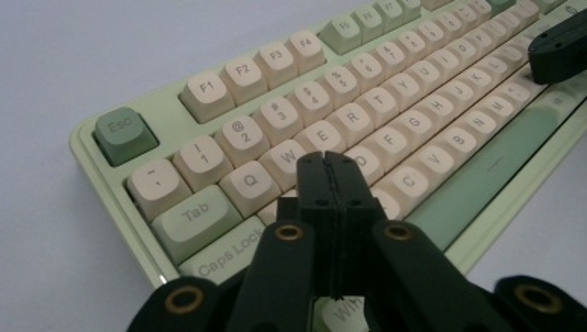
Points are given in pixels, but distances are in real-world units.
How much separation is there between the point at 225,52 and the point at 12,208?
0.139m

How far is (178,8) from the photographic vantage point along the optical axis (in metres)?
0.231

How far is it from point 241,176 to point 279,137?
0.026 m

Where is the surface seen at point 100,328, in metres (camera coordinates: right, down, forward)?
(-0.070, 0.059, 0.119)

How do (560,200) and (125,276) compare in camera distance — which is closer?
(125,276)

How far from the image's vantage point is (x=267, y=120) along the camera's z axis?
0.137 metres

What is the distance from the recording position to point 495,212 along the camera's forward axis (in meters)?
0.140

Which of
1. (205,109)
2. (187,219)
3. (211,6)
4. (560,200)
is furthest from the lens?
(211,6)

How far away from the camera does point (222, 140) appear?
0.130 meters

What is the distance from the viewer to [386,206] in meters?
0.126

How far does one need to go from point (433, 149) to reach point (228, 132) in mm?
89

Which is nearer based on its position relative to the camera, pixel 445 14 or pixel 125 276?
pixel 125 276

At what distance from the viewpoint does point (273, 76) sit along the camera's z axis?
15.3cm

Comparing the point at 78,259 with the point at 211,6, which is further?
the point at 211,6

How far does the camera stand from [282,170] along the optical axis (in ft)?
0.419

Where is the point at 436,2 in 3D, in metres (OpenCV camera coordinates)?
(0.093, -0.107, 0.213)

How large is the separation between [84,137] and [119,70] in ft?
0.265

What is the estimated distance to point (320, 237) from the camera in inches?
2.97

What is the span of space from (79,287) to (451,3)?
26.4 centimetres

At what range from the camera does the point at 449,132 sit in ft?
0.505

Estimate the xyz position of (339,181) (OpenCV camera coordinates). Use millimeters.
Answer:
(11, 4, 83)

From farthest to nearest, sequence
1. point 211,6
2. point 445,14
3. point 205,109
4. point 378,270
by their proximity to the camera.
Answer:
point 211,6, point 445,14, point 205,109, point 378,270
